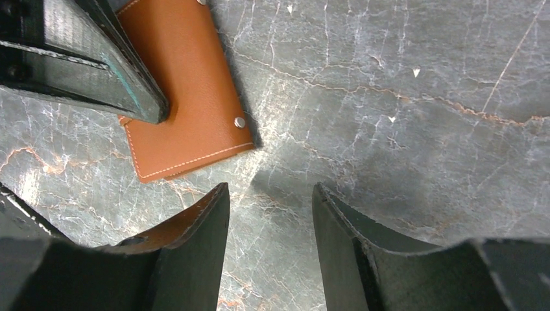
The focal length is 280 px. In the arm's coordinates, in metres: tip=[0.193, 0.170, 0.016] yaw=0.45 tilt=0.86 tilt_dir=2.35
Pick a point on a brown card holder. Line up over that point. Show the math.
Brown card holder: pixel (203, 135)
Going straight down, the gripper lands at: (278, 183)
Offset right in the picture ≈ -0.039 m
Offset up in the picture ≈ 0.028 m
Picture right, in the arm's axes = (cos(yaw), sin(yaw)) = (cos(0.45), sin(0.45)) = (0.900, 0.435)
Picture up, in the arm's axes = (-sin(yaw), cos(yaw)) = (-0.435, 0.900)
Move = offset right × picture right + offset up × picture up = -0.039 × (0.900, 0.435) + 0.028 × (-0.435, 0.900) = (-0.047, 0.008) m
Goal = tip + move = (0.193, 0.170) + (-0.047, 0.008) = (0.146, 0.178) m
Distance to move = √((-0.047)² + 0.008²) = 0.048 m
Lined up before moving (within 0.02 m)? 0.048 ≥ 0.02, so no
